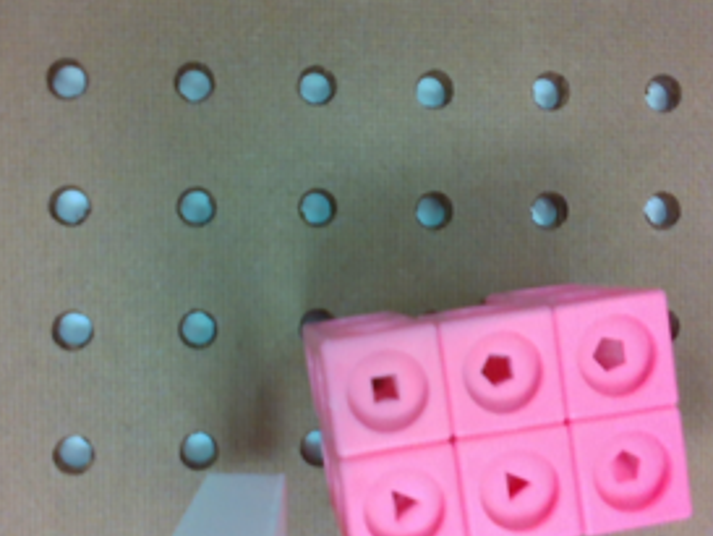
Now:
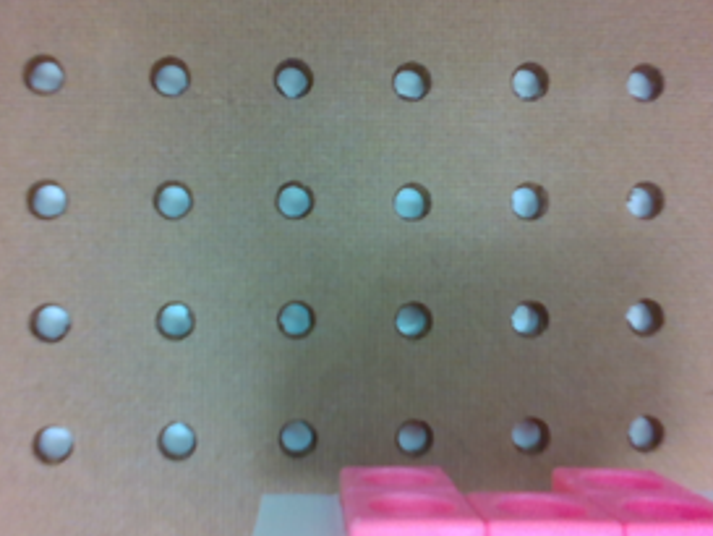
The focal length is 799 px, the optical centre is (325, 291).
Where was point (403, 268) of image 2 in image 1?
[424, 157]
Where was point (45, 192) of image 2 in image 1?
[65, 72]
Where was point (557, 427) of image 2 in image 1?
hidden
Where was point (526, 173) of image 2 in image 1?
[547, 63]
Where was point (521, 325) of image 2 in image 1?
[540, 217]
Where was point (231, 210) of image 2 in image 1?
[252, 95]
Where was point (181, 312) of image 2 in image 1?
[202, 199]
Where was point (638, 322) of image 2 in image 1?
[654, 216]
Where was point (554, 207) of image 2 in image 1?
[575, 98]
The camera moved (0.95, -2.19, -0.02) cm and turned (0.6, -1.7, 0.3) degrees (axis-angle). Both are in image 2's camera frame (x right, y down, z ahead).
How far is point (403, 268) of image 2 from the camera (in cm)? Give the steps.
Match in image 1: (424, 157)
Lens distortion: small
Corrected for the turn = (424, 157) rotated by (-0.6, 1.7, -0.3) degrees = (447, 164)
Shift in y = 164 - 268 = -104 px
Pixels from centre = 164 - 291 = -127 px
Depth = (focal length * move down - pixels from centre * move ahead) / shift = (799 * (-2.19) - (-127) * (-0.02)) / (-104) = (-1749.81 - 2.54) / (-104) = -1752.35 / (-104) = 16.8 cm
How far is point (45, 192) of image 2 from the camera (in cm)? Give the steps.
Match in image 1: (65, 72)
Lens distortion: small
Corrected for the turn = (65, 72) rotated by (-0.6, 1.7, -0.3) degrees = (91, 84)
Shift in y = 84 - 192 = -108 px
Pixels from centre = 84 - 291 = -207 px
Depth = (focal length * move down - pixels from centre * move ahead) / shift = (799 * (-2.19) - (-207) * (-0.02)) / (-108) = (-1749.81 - 4.14) / (-108) = -1753.95 / (-108) = 16.2 cm
